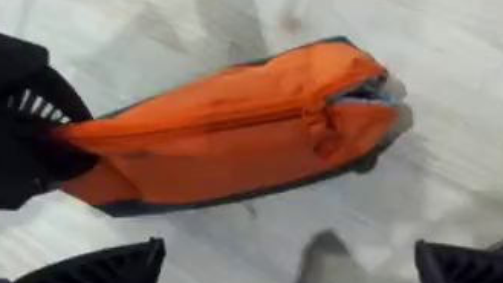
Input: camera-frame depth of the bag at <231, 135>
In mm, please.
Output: approx. 307 millimeters
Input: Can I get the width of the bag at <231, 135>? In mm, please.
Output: approx. 78 millimeters
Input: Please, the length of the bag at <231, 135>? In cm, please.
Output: approx. 19.9 centimeters
